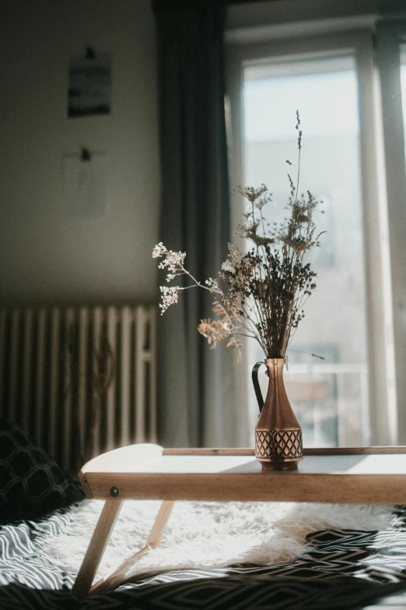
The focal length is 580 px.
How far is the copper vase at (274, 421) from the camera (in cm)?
116.0
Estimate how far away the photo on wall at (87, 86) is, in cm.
273.6
